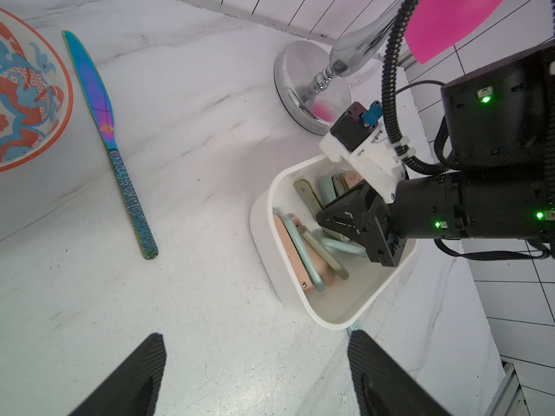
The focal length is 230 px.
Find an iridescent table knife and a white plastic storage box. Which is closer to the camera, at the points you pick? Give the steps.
Iridescent table knife: pixel (87, 72), depth ≈ 22.7 cm
White plastic storage box: pixel (369, 283), depth ≈ 28.7 cm
Compare the depths: 22.7 < 28.7
Answer: iridescent table knife
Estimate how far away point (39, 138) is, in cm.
18.8
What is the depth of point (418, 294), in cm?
41.1
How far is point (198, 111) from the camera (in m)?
0.28
